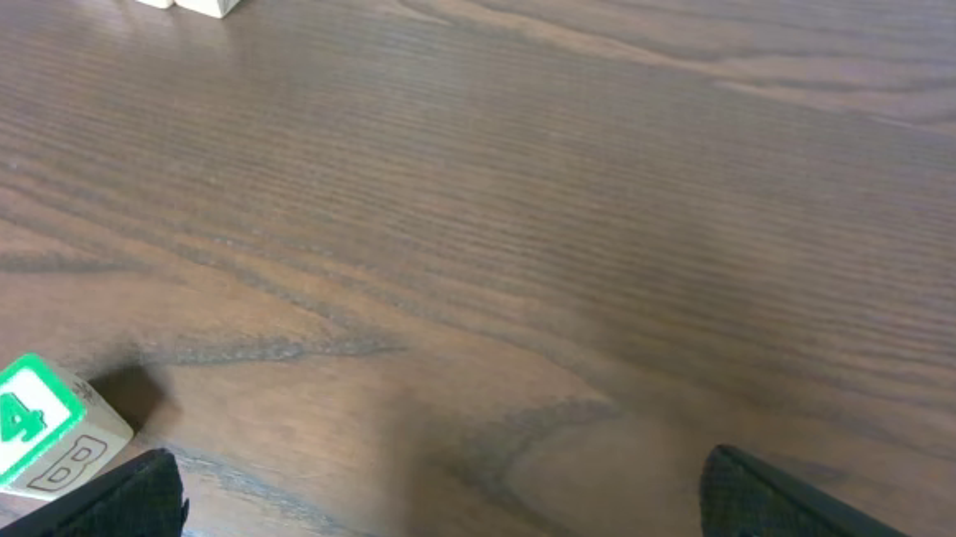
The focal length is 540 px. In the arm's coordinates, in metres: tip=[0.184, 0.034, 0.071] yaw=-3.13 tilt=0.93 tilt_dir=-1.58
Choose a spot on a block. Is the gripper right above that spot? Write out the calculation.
Block: at (37, 434)
Where the gripper would land: (424, 532)
Offset right in the image ≈ -0.110 m
Offset up in the image ≈ 0.021 m
Image right, in the arm's axes = (cos(yaw), sin(yaw)) = (cos(-3.13), sin(-3.13)) = (-1.000, -0.012)
Image up, in the arm's axes = (-sin(yaw), cos(yaw)) = (0.012, -1.000)
Move = offset right × image right + offset up × image up = -0.110 × (-1.000, -0.012) + 0.021 × (0.012, -1.000) = (0.110, -0.020) m
Target = tip + move = (0.184, 0.034) + (0.110, -0.020) = (0.294, 0.014) m
Distance to move = √(0.110² + (-0.020)²) = 0.112 m
Lined up (within 0.02 m)? 0.112 ≥ 0.02, so no
